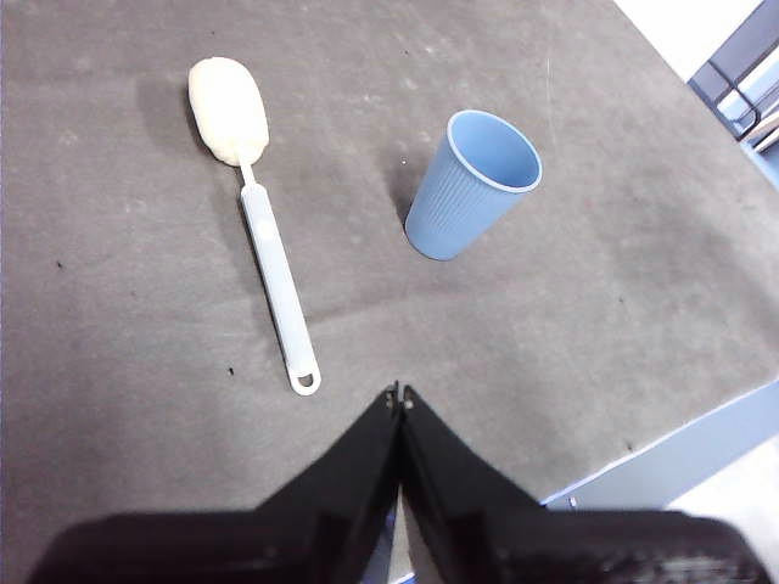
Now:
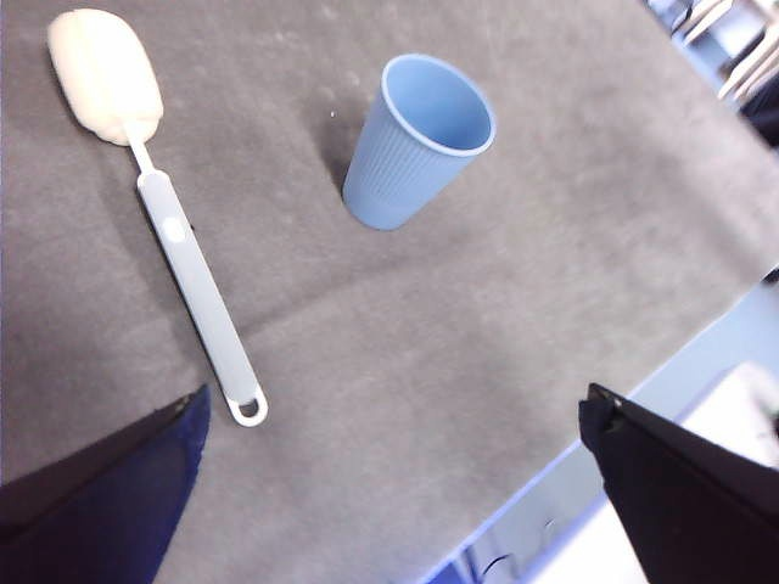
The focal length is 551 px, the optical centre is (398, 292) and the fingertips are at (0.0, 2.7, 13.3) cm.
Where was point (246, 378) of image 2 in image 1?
[306, 356]
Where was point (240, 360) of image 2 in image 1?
[303, 339]
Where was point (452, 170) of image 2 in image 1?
[501, 206]
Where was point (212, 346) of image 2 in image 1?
[282, 326]
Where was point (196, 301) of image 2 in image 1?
[274, 289]
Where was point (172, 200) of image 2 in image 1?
[266, 208]
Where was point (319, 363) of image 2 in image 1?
[368, 356]
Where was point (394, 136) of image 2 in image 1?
[454, 171]
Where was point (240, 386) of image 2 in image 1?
[300, 361]
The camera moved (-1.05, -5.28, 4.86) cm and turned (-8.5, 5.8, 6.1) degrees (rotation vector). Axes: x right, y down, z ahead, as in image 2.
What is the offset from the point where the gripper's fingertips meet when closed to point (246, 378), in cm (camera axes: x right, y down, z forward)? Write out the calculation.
In image 1: (306, 356)
Lens distortion: small
Without the rotation = (306, 356) rotated by (8.5, -5.8, -6.1) degrees = (252, 287)
Disparity in y = 287 − 378 = -91 px
Pixels from centre = 287 − 292 = -5 px
Depth = (focal length × move down − pixels from centre × move ahead) / disparity = (551 × (-5.28) − (-5) × 4.86) / (-91) = (-2909.28 − (-24.3)) / (-91) = -2884.98 / (-91) = 31.7 cm
Right of the camera = (x − centre x) × depth / focal length = (246 − 398) × 31.7 / 551 = -8.7 cm
Down from the camera = (y − centre y) × depth / focal length = (378 − 292) × 31.7 / 551 = 4.9 cm
Offset = (right, down, depth) − fingertips = (-8.7, 4.9, 31.7) − (0.0, 2.7, 13.3) = (-8.7, 2.2, 18.4) cm
Between the fingers? no
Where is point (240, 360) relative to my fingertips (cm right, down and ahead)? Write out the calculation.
In image 1: (303, 339)
Lens distortion: small
Without the rotation = (303, 339) rotated by (8.5, -5.8, -6.1) degrees = (246, 270)
Disparity in y = 270 − 360 = -90 px
Pixels from centre = 270 − 292 = -22 px
Depth = (focal length × move down − pixels from centre × move ahead) / disparity = (551 × (-5.28) − (-22) × 4.86) / (-90) = (-2909.28 − (-106.92)) / (-90) = -2802.36 / (-90) = 31.1 cm
Right of the camera = (x − centre x) × depth / focal length = (240 − 398) × 31.1 / 551 = -8.9 cm
Down from the camera = (y − centre y) × depth / focal length = (360 − 292) × 31.1 / 551 = 3.8 cm
Offset = (right, down, depth) − fingertips = (-8.9, 3.8, 31.1) − (0.0, 2.7, 13.3) = (-8.9, 1.1, 17.8) cm
Between the fingers? no
